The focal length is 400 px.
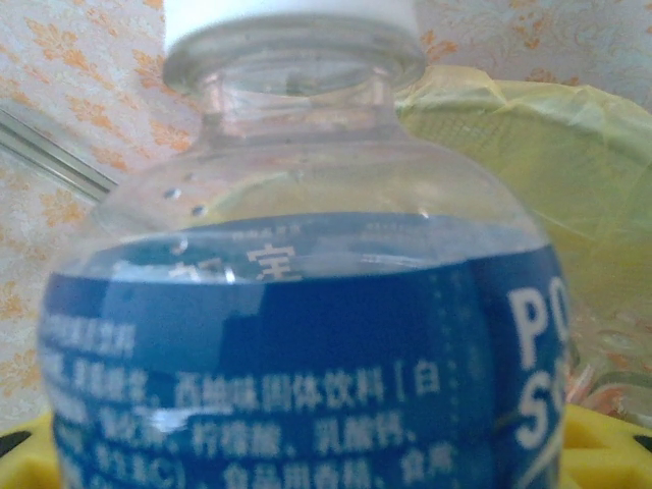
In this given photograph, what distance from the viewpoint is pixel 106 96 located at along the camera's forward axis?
1.301 feet

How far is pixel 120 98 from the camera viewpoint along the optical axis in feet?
1.29

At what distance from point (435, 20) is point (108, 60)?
0.28 m

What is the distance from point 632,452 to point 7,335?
64.0cm

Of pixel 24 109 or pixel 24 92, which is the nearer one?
pixel 24 92

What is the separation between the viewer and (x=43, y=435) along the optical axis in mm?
63

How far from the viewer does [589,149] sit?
0.11 m

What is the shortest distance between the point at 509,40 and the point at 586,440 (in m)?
0.24

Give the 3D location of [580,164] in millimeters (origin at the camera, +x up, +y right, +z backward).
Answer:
(22, 73, -115)

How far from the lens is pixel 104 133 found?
1.533 feet

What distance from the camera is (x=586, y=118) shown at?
0.11m

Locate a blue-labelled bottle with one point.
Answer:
(295, 336)

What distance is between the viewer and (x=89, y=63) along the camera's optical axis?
360 mm

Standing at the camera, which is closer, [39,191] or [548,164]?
[548,164]

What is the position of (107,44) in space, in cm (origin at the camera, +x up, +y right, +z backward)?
(16.5, -18.7, -33.1)

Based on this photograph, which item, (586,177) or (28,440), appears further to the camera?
(586,177)

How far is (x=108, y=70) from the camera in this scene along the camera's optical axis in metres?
0.36

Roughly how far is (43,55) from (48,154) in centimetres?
19.4
